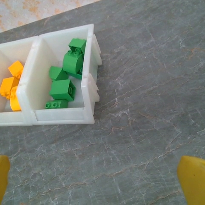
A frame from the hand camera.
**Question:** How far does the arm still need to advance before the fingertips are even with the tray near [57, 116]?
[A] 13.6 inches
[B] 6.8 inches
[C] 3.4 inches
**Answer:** B

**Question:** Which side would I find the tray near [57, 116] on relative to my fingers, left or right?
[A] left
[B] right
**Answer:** A

